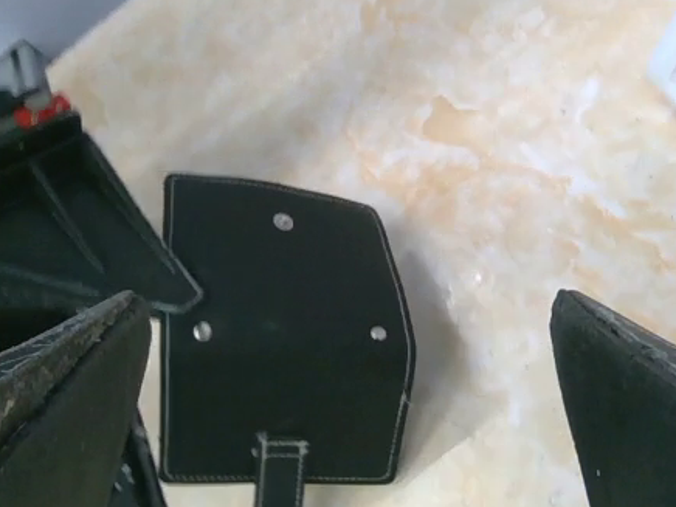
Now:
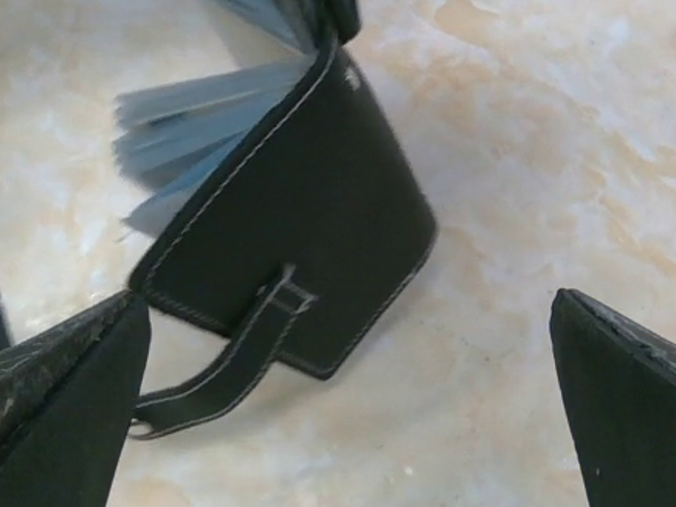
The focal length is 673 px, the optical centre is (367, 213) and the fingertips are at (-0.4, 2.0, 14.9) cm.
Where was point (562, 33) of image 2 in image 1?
[535, 110]
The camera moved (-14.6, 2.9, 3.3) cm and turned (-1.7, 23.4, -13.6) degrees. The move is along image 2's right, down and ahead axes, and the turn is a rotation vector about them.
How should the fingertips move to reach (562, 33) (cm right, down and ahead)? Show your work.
Match in image 1: (535, 110)
Lens distortion: small
With the camera's turn undone = (535, 110) rotated by (1.7, -23.4, 13.6) degrees = (280, 101)
Shift in x = 280 - 562 = -282 px
Pixels from centre = 280 - 367 = -87 px
Depth = (focal length * move right - pixels from centre * move ahead) / shift = (673 * (-14.6) - (-87) * 3.3) / (-282) = (-9825.8 - (-287.1)) / (-282) = -9538.7 / (-282) = 33.8 cm
Right of the camera = (x - centre x) * depth / focal length = (562 - 367) * 33.8 / 673 = 9.8 cm
Down from the camera = (y - centre y) * depth / focal length = (33 - 213) * 33.8 / 673 = -9.0 cm
Offset = (right, down, depth) - fingertips = (9.8, -9.0, 33.8) - (-0.4, 2.0, 14.9) = (10.2, -11.0, 18.9) cm
Is that point where the fingertips would close? no
